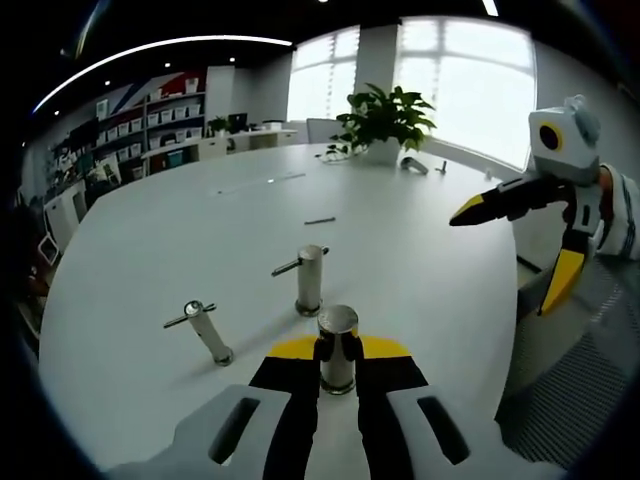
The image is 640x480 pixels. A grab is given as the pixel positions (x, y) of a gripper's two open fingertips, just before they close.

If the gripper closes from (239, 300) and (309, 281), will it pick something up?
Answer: No

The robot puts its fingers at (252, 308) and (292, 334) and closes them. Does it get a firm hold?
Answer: No

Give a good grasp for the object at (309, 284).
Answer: [[288, 275], [326, 293]]

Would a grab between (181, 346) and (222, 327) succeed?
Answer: No

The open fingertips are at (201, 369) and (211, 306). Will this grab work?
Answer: Yes

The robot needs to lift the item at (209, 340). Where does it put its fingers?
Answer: [[166, 358], [240, 319]]

